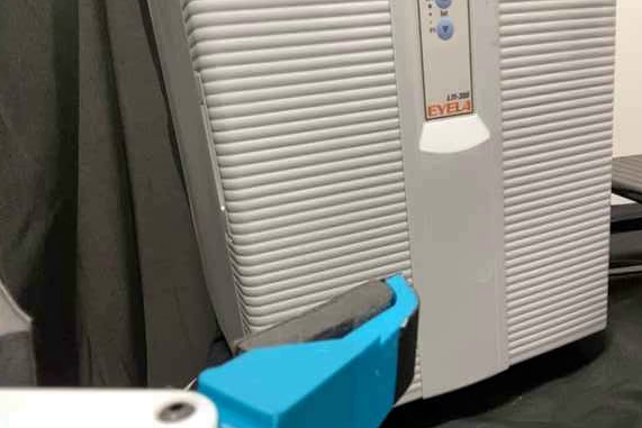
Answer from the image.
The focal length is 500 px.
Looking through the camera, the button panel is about 0.31 m away.
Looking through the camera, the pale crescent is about 0.33 m away.
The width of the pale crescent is 0.02 m.
